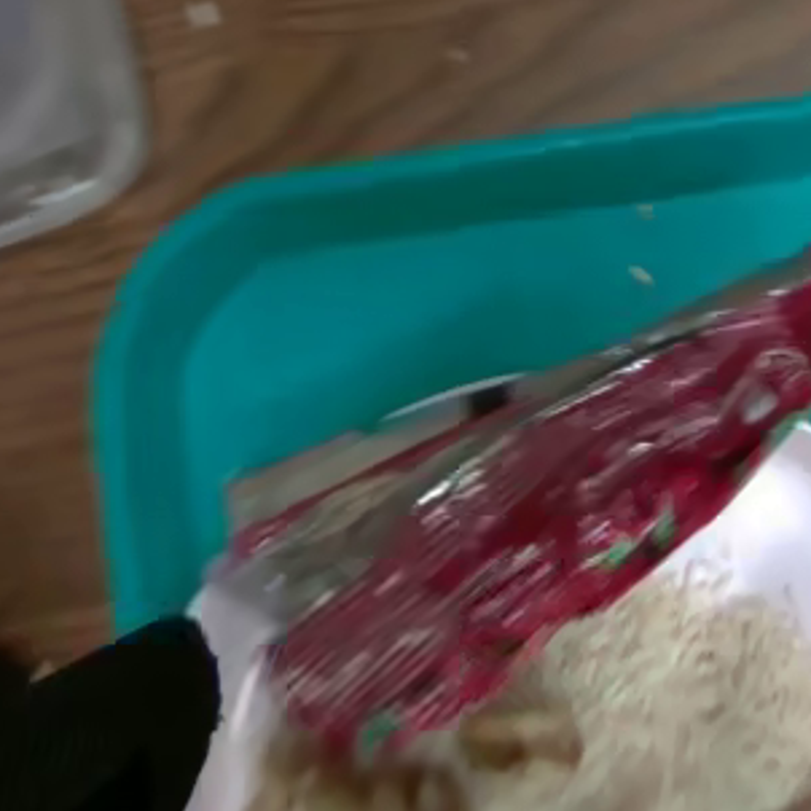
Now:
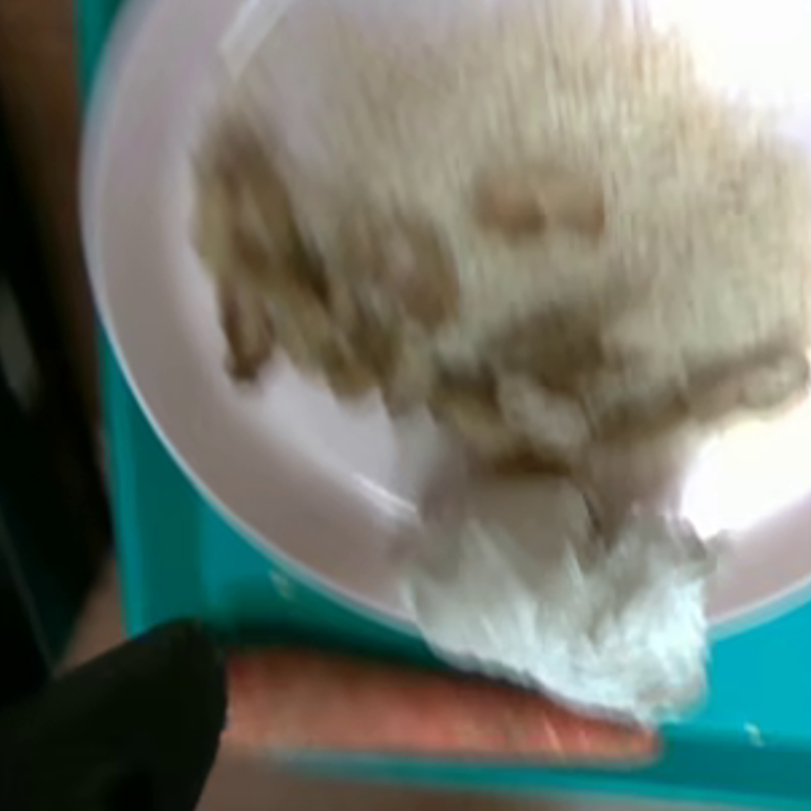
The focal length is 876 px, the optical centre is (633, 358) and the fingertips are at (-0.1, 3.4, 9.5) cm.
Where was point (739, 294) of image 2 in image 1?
[756, 757]
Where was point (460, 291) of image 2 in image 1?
out of view
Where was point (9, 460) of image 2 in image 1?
out of view
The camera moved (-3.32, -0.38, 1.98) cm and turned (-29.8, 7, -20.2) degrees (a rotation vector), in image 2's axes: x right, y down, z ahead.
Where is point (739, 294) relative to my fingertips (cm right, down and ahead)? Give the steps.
Same point in image 1: (756, 757)
Lens distortion: small
With the camera's turn undone = (756, 757) rotated by (29.8, -7, 20.2) degrees = (587, 282)
Parallax in x = 587 - 739 = -152 px
Pixels from centre = 587 - 633 = -46 px
Depth = (focal length × move right - pixels from centre × move ahead) / parallax = (876 × (-3.32) - (-46) × 1.98) / (-152) = (-2908.32 - (-91.08)) / (-152) = -2817.24 / (-152) = 18.5 cm
Right of the camera = (x - centre x) × depth / focal length = (739 - 633) × 18.5 / 876 = 2.2 cm
Down from the camera = (y - centre y) × depth / focal length = (294 - 358) × 18.5 / 876 = -1.4 cm
From the fingertips = (right, down, depth) - fingertips = (2.2, -1.4, 18.5) - (-0.1, 3.4, 9.5) = (2.3, -4.8, 9.0) cm
Between the fingers? no
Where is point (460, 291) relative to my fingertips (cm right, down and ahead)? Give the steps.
Same point in image 1: out of view, so can't triangulate
Depth ≈ 17.3 cm
Right of the camera = (x - centre x) × depth / focal length = (460 - 633) × 17.3 / 876 = -3.4 cm
Down from the camera = (y - centre y) × depth / focal length = (291 - 358) × 17.3 / 876 = -1.3 cm
From the fingertips = (right, down, depth) - fingertips = (-3.4, -1.3, 17.3) - (-0.1, 3.4, 9.5) = (-3.3, -4.7, 7.8) cm
Between the fingers? no
